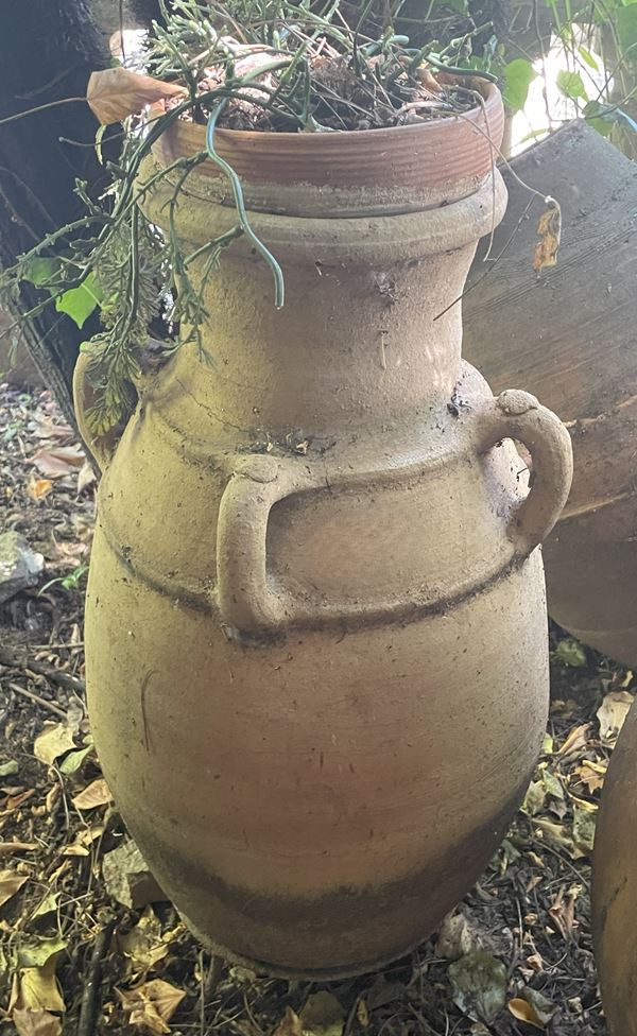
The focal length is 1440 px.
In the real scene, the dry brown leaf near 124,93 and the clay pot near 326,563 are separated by sixteen inches, point to point.
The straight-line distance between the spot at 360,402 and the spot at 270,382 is three inches.
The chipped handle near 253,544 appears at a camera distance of forty-four inches.
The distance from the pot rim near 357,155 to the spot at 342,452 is nine inches.
